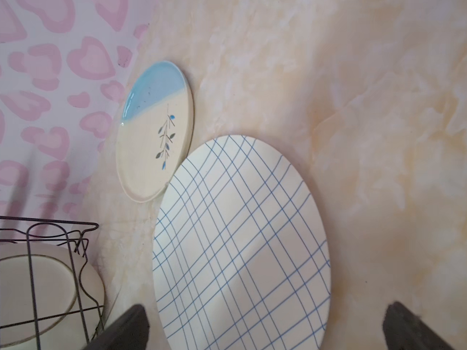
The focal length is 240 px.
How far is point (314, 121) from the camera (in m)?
0.223
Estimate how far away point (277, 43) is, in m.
0.260
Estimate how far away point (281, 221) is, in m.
0.227
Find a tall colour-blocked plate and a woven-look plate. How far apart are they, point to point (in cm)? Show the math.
Tall colour-blocked plate: at (154, 136), depth ≈ 37.6 cm
Woven-look plate: at (243, 269), depth ≈ 24.7 cm
Difference in the image plane ≈ 21.1 cm
Depth difference = 37.6 - 24.7 = 12.9 cm
Straight-line distance = √(difference in the image plane² + depth difference²) = √(21.1² + 12.9²) = 24.7 cm
